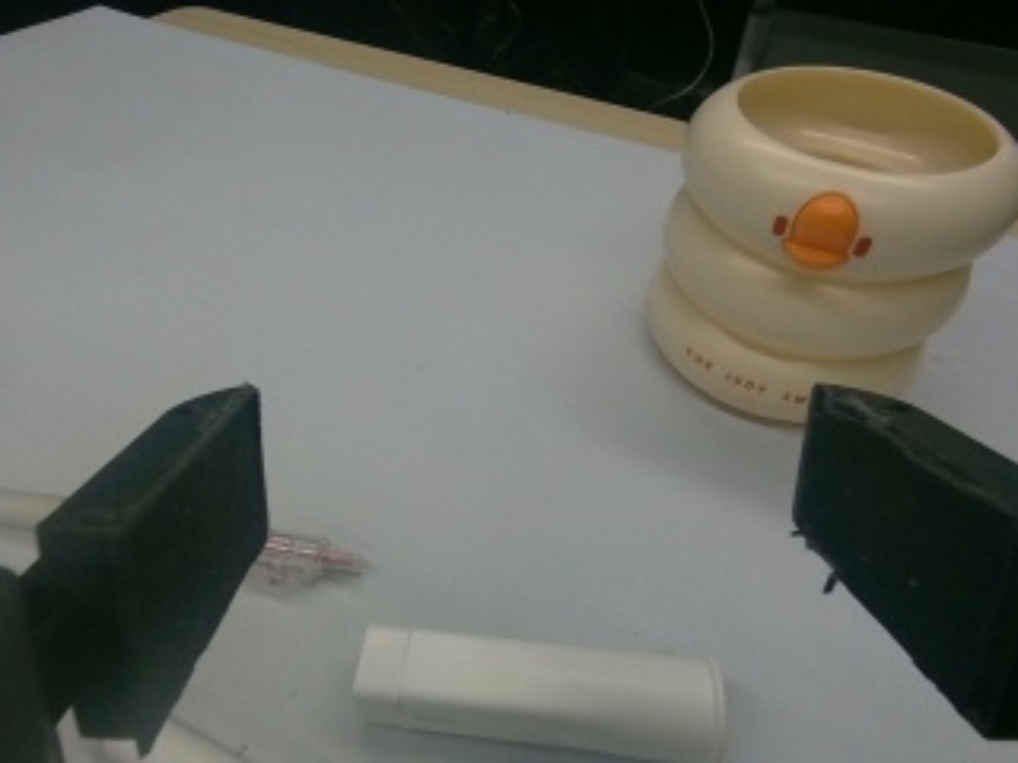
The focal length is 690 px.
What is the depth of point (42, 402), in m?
0.257
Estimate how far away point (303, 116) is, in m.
0.442
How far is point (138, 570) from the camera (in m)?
0.064
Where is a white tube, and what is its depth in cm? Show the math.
Position in the image: (618, 704)
Edges: (358, 676), (722, 714)
Size in the image = sqrt((722 - 358)**2 + (714 - 676)**2) = 366 px
Real size ~ 8.5 cm
Depth = focal length * real size / size in the image = 690 * 8.5 / 366 = 16.0 cm
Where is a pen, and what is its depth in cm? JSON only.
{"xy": [300, 557], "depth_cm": 20.3}
